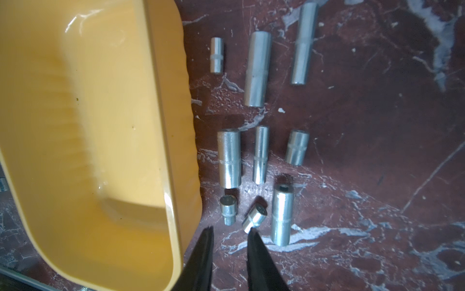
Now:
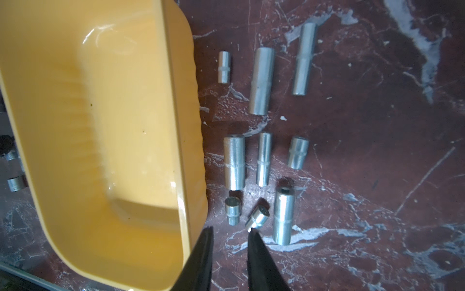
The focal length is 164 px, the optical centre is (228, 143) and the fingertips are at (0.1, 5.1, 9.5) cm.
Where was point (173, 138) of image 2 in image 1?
[159, 132]
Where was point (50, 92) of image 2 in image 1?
[30, 86]
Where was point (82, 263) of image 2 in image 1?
[70, 267]
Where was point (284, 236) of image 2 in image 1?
[283, 236]
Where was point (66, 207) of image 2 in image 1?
[52, 208]
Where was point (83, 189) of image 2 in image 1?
[70, 189]
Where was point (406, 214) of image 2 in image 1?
[413, 212]
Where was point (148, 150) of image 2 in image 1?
[138, 146]
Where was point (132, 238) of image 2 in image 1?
[124, 239]
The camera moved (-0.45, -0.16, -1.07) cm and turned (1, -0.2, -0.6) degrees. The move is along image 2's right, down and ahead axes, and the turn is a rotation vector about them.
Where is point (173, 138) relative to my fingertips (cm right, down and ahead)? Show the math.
Same point in image 1: (159, 132)
Lens distortion: small
With the camera's turn undone = (159, 132) rotated by (-1, 0.2, 0.6) degrees = (160, 134)
Disparity in x = 160 - 173 = -13 px
Pixels from centre = 160 - 228 = -68 px
Depth = (focal length * move right - pixels from centre * move ahead) / disparity = (164 * (-0.45) - (-68) * (-1.07)) / (-13) = (-73.8 - 72.76) / (-13) = -146.56 / (-13) = 11.3 cm
Right of the camera = (x - centre x) * depth / focal length = (173 - 228) * 11.3 / 164 = -3.8 cm
Down from the camera = (y - centre y) * depth / focal length = (138 - 143) * 11.3 / 164 = -0.3 cm
From the fingertips = (right, down, depth) - fingertips = (-3.8, -0.3, 11.3) - (0.1, 5.1, 9.5) = (-3.9, -5.4, 1.8) cm
Is that point where the fingertips would close? no
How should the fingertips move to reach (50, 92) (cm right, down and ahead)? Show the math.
Same point in image 1: (30, 86)
Lens distortion: small
With the camera's turn undone = (30, 86) rotated by (-1, 0.2, 0.6) degrees = (33, 87)
Disparity in x = 33 - 50 = -17 px
Pixels from centre = 33 - 228 = -195 px
Depth = (focal length * move right - pixels from centre * move ahead) / disparity = (164 * (-0.45) - (-195) * (-1.07)) / (-17) = (-73.8 - 208.65) / (-17) = -282.45 / (-17) = 16.6 cm
Right of the camera ~ -18.2 cm
Down from the camera ~ -4.8 cm
From the fingertips = (right, down, depth) - fingertips = (-18.2, -4.8, 16.6) - (0.1, 5.1, 9.5) = (-18.3, -9.9, 7.1) cm
Is that point where the fingertips would close? no
